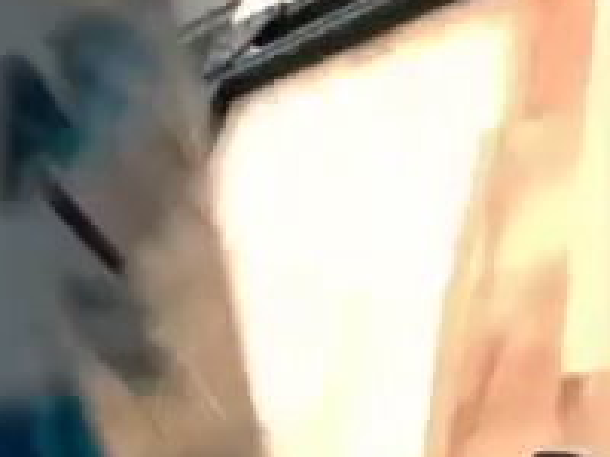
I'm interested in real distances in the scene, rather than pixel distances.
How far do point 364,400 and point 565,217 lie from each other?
120 mm

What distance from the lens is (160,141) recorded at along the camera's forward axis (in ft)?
0.355

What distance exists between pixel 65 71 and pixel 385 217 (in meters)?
0.461

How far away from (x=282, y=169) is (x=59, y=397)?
55.3cm

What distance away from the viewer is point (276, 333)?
21.09 inches

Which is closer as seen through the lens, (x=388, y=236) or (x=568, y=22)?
(x=388, y=236)

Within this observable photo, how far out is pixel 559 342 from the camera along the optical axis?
426mm

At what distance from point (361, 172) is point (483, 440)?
226mm

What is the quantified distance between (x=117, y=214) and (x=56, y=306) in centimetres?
1.2

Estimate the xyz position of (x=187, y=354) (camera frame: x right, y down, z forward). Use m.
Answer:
(-0.014, 0.015, 0.119)

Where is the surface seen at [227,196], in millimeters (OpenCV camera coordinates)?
(-54, -21, 671)

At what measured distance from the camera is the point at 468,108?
58.5 cm

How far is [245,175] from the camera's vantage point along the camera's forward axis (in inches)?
26.68

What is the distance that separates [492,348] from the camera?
0.442 metres

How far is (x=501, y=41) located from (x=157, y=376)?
20.90 inches

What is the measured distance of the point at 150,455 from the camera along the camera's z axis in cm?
11.7

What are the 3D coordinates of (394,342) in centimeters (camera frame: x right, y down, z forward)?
(4.0, 5.4, 47.9)

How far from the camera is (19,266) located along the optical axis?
0.099m

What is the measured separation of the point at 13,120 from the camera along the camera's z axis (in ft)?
0.308
